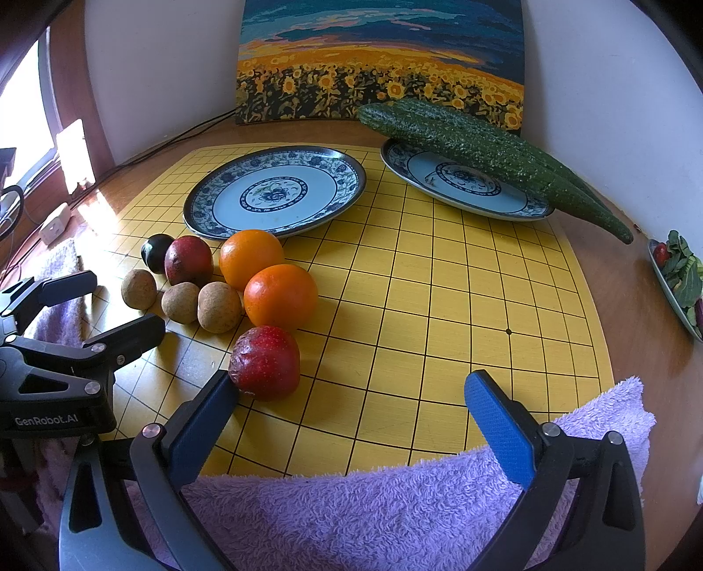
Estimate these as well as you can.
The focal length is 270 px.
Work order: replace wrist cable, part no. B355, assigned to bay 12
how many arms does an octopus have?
eight
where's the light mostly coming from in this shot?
daylight from the left
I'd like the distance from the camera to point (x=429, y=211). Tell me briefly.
Roughly 19.5 cm.
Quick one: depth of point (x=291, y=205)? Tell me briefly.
Looks like 19.0 cm.
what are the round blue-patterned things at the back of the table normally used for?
They're plates, normally used for serving or eating food.
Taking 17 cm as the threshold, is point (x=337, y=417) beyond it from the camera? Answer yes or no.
no
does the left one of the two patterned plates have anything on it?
No, the left plate is empty.
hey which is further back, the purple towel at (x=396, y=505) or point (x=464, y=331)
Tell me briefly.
My answer is point (x=464, y=331).
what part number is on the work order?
B355
